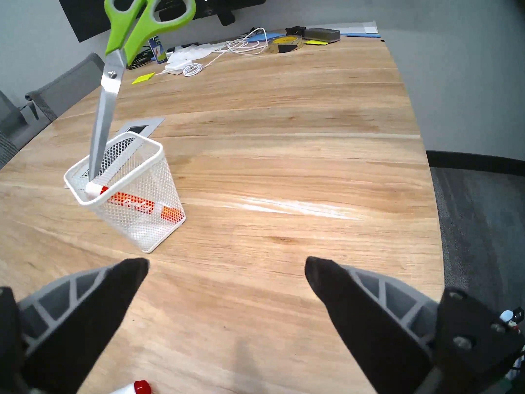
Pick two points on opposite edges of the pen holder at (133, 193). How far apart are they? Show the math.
Actual size ≈ 8.3 cm
Edges: (99, 217), (169, 169)
Size in pixels = √((169 − 99)² + (217 − 169)²) = 85 px
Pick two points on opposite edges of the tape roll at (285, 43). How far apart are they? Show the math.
Actual size ≈ 10.9 cm
Edges: (268, 46), (302, 42)
Size in pixels = √((302 − 268)² + (46 − 42)²) = 34 px
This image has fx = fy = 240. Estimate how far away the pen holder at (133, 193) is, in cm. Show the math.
Distance = focal length × actual size ÷ size in pixels = 240 × 8.3 ÷ 85 = 23.4 cm
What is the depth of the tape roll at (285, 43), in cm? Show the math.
Distance = focal length × actual size ÷ size in pixels = 240 × 10.9 ÷ 34 = 76.9 cm
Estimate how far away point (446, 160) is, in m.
1.127
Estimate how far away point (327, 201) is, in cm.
27.9
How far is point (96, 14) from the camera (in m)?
0.992
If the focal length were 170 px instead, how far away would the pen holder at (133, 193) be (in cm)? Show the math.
Distance = focal length × actual size ÷ size in pixels = 170 × 8.3 ÷ 85 = 16.6 cm
